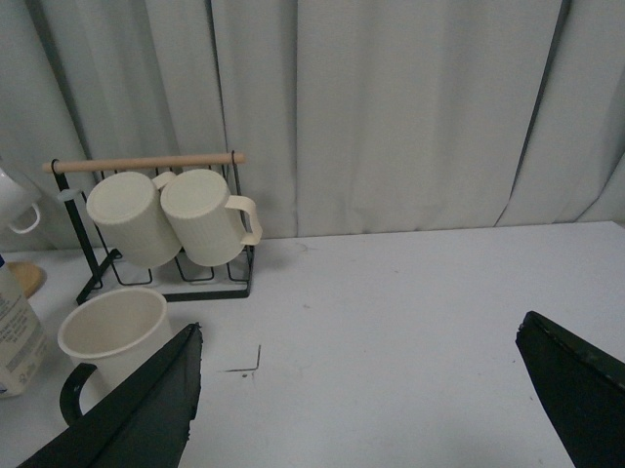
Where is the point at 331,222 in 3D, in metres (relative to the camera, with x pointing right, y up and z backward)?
(0.031, 0.027, -0.648)

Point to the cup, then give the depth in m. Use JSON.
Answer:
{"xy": [112, 327], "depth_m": 0.406}

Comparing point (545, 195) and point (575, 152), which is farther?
point (545, 195)

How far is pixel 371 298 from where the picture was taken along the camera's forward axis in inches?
20.84

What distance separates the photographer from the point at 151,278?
1.789 feet

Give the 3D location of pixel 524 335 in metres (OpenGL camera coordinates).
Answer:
(0.053, -0.025, -0.097)

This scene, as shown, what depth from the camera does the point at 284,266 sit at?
0.598 m

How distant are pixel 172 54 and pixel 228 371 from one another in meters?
0.377

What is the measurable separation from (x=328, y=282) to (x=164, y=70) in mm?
349

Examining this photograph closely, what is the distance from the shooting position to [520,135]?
1.841 feet

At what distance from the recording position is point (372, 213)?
0.642 metres

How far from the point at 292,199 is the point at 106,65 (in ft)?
0.981

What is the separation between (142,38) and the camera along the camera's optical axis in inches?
18.30

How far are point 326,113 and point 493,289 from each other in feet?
1.103

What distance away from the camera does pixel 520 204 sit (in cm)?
64.7

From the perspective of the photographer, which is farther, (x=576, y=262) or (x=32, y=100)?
(x=576, y=262)

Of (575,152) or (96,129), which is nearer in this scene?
(96,129)

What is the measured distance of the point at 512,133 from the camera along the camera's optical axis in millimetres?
560
